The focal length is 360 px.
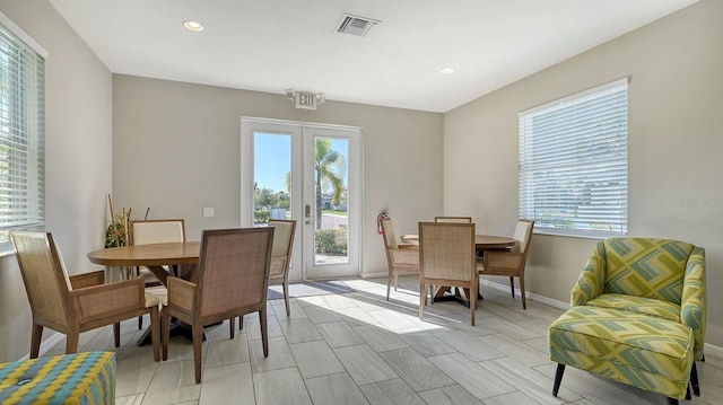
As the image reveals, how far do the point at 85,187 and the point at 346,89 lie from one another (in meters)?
3.06

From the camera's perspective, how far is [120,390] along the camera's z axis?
2072 millimetres

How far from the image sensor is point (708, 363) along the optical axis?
244cm

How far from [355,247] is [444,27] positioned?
10.7 feet

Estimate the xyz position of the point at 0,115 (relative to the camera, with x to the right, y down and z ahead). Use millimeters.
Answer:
(-2259, -544, 2225)

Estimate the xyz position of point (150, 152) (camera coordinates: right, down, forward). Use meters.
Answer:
(-2.51, -0.59, 4.24)

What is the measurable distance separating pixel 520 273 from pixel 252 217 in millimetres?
3331

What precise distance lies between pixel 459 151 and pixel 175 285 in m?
4.29

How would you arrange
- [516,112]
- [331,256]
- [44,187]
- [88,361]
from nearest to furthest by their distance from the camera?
[88,361] < [44,187] < [516,112] < [331,256]

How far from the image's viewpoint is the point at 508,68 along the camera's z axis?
3.92m

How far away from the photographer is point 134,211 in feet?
13.6

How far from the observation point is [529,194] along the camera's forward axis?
4.22m

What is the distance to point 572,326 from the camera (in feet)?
6.59

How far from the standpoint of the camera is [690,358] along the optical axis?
1774 millimetres

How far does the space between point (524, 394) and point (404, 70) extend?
3.27 meters

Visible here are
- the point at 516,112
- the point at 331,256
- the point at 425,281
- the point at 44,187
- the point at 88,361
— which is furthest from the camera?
the point at 331,256

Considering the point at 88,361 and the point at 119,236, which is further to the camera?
the point at 119,236

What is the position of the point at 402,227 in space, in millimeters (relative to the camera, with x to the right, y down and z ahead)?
(640, 386, 5516)

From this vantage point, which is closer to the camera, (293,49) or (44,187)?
(44,187)

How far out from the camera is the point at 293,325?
127 inches

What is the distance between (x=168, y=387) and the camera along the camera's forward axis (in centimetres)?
211

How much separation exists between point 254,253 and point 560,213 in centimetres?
321

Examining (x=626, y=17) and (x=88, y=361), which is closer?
(x=88, y=361)
